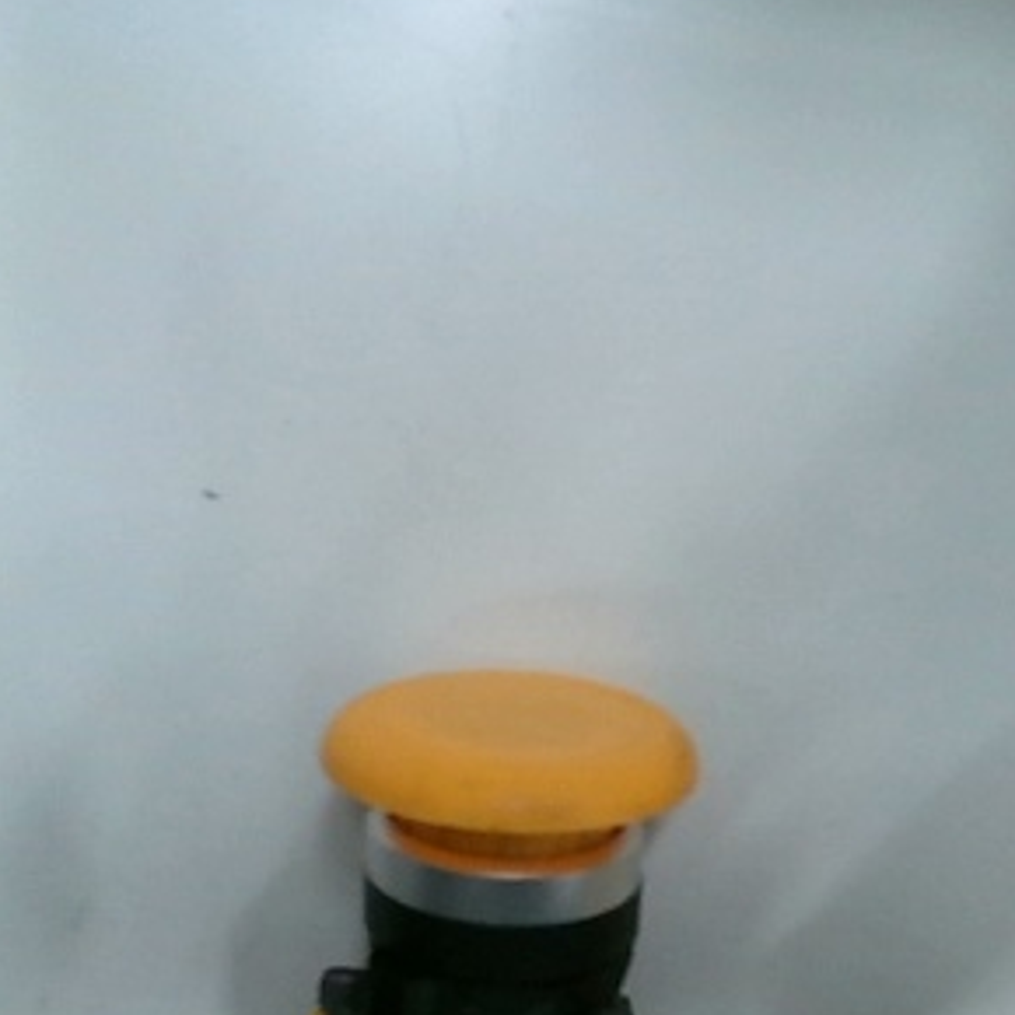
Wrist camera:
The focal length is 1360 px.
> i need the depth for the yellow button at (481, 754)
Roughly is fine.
Around 0.14 metres
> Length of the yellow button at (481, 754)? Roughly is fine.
Around 0.04 metres
